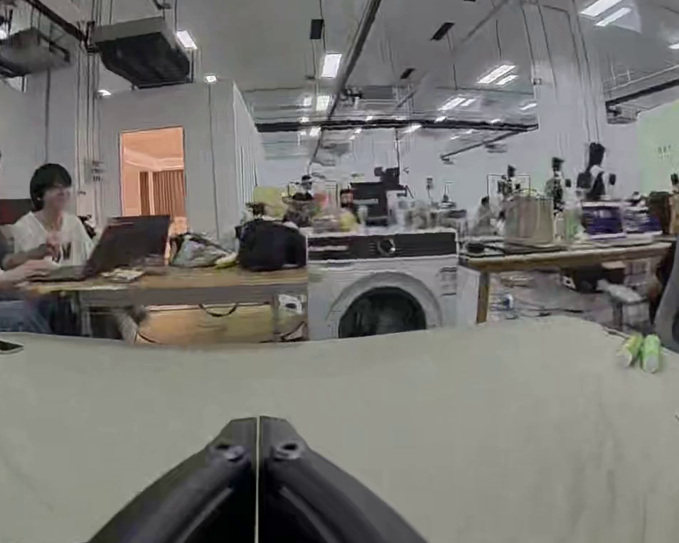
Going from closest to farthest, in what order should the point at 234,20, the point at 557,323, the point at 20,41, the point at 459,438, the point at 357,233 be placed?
1. the point at 459,438
2. the point at 557,323
3. the point at 357,233
4. the point at 20,41
5. the point at 234,20

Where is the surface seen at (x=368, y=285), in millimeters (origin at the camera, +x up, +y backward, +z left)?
(-51, -1503, -109)

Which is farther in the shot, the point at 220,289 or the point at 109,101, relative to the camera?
the point at 109,101

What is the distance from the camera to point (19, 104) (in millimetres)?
4310

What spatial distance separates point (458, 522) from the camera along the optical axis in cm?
43.1

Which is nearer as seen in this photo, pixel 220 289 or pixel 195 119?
pixel 220 289

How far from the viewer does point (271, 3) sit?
6718 millimetres

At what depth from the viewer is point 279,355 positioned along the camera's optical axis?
106.0 centimetres

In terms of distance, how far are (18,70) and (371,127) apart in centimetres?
691.7

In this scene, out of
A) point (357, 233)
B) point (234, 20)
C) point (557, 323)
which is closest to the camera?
point (557, 323)

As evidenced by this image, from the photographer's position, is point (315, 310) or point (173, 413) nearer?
point (173, 413)

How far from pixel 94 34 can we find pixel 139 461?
566.9 cm

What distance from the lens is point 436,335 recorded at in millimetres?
1195

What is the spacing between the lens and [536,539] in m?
0.38

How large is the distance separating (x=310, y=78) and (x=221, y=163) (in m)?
3.50

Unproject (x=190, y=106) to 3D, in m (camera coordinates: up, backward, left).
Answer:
(2.639, -5.776, 2.310)

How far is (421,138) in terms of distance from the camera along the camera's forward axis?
28.081 feet

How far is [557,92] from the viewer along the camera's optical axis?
5.73m

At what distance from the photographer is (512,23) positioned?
6302 millimetres

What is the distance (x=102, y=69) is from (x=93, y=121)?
99.2cm

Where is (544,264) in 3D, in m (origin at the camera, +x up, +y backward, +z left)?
(0.015, -1.559, -0.849)

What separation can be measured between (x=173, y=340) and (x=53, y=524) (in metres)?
1.26

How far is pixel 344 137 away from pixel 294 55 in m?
2.12
